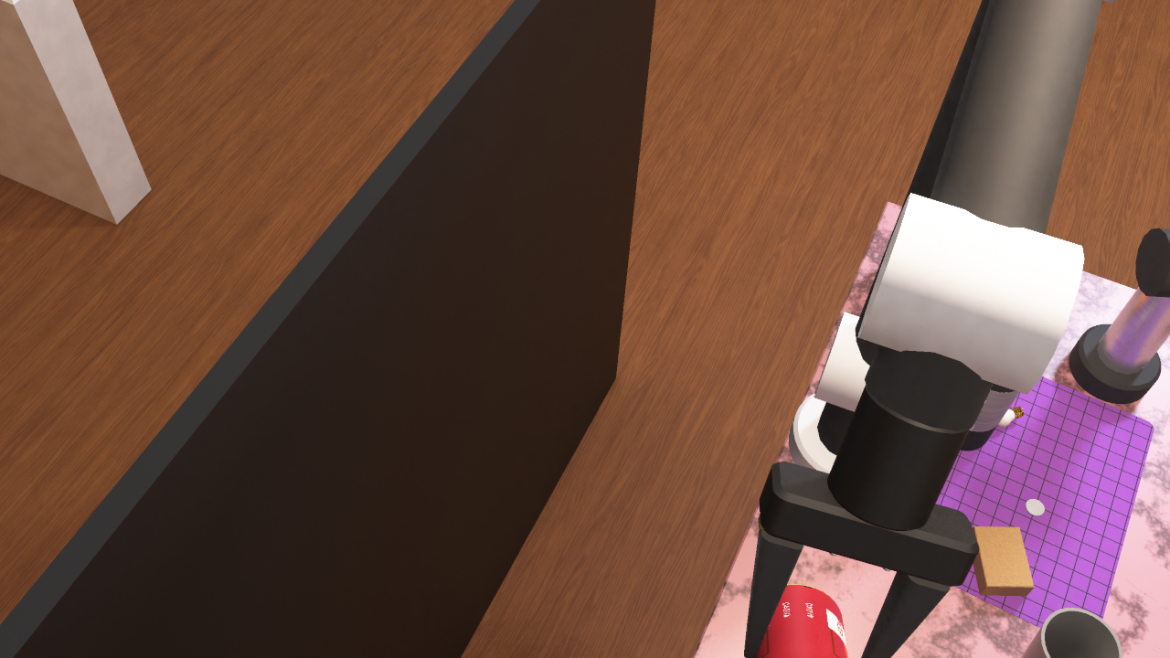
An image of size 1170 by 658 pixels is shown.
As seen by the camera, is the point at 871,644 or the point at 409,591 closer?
the point at 871,644

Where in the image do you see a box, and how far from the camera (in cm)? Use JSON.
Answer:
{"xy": [1002, 562], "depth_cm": 106.7}

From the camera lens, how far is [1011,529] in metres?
1.087

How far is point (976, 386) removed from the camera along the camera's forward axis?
0.610 metres

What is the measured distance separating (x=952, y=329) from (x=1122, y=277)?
1796mm

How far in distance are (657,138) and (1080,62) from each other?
66.90 inches

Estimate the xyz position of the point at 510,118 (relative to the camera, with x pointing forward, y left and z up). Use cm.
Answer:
(102.0, 6.9, 19.5)

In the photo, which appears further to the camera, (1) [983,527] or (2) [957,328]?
(1) [983,527]

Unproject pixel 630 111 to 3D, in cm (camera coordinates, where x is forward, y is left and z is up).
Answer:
(139.2, -5.7, 27.6)

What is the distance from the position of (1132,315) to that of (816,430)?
0.345m

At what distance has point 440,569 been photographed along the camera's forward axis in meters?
1.382

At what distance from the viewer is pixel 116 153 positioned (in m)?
2.066

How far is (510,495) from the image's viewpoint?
5.179ft

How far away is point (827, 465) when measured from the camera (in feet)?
3.636

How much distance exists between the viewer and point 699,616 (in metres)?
1.728

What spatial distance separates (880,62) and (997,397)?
1601 mm

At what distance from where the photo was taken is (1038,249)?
584 mm

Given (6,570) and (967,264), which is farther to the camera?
(6,570)
